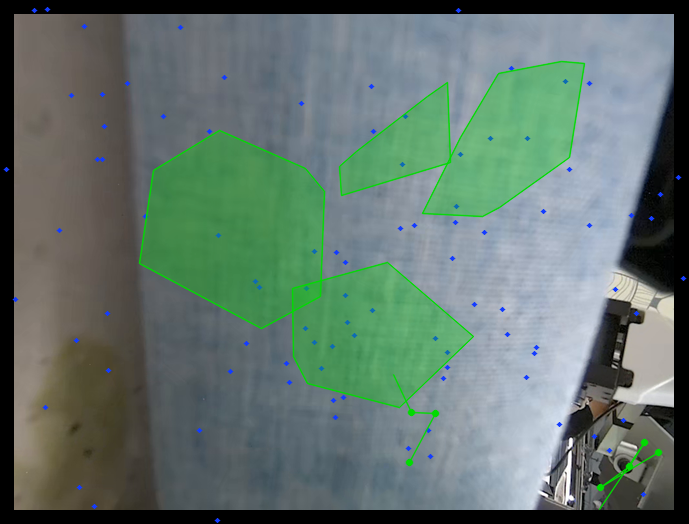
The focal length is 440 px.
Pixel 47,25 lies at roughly 46 mm from the camera.
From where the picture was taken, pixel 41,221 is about 49 mm away.
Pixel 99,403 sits 62 mm from the camera.
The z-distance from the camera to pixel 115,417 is 66 mm.
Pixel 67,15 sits 48 mm from the camera.
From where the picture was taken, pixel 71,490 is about 61 mm away.
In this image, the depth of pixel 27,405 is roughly 52 mm.
